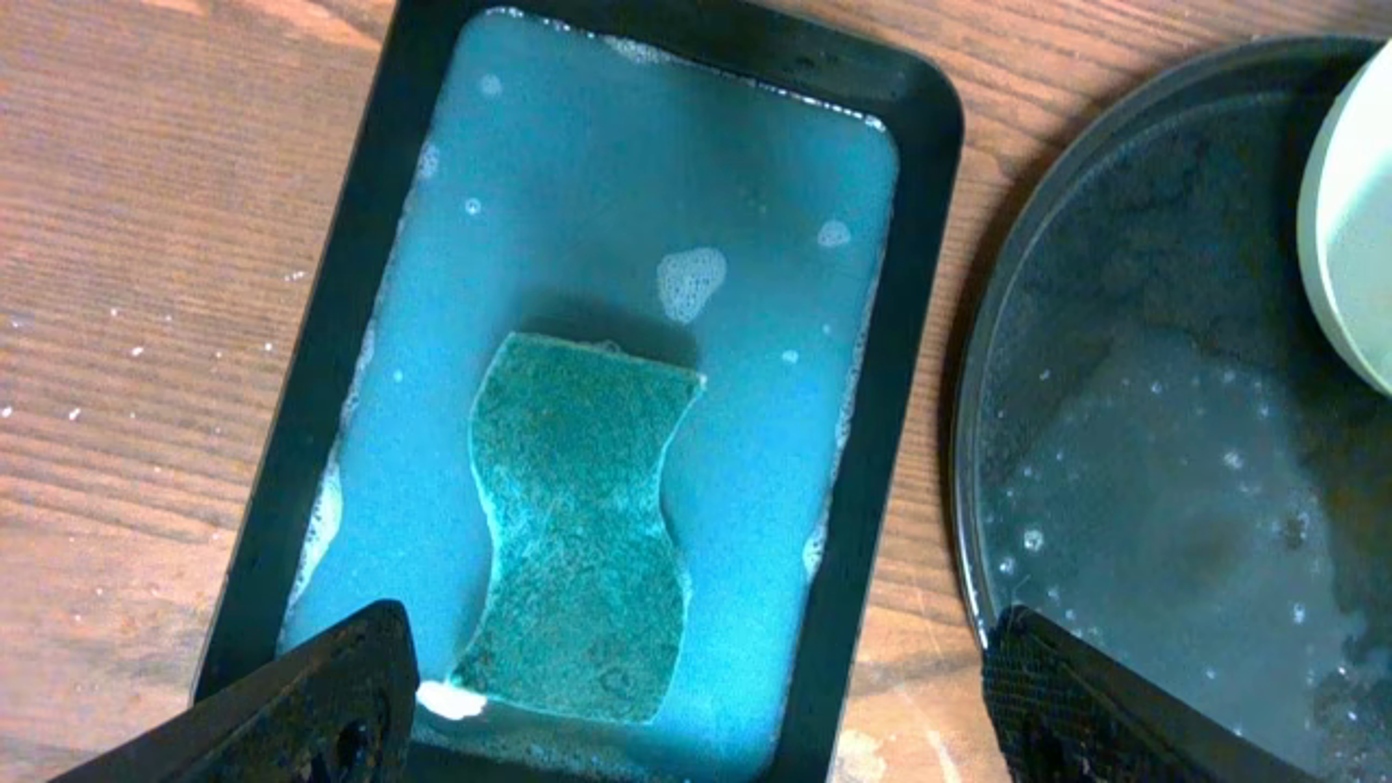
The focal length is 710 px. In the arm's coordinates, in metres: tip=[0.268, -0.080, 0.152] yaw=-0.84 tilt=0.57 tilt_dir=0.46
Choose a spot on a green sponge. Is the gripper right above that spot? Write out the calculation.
Green sponge: at (579, 512)
Where the gripper would land: (625, 528)
Error right in the image ~ -0.016 m
Error up in the image ~ 0.005 m
Image right, in the arm's axes = (cos(yaw), sin(yaw)) = (cos(-0.84), sin(-0.84)) = (0.667, -0.745)
Image up, in the arm's axes = (-sin(yaw), cos(yaw)) = (0.745, 0.667)
Move = error right * image right + error up * image up = -0.016 * (0.667, -0.745) + 0.005 * (0.745, 0.667) = (-0.007, 0.015) m
Target = tip + move = (0.268, -0.080) + (-0.007, 0.015) = (0.261, -0.065) m
Length of the move = sqrt((-0.007)**2 + 0.015**2) = 0.017 m
Lined up (within 0.02 m)? 0.017 < 0.02, so yes
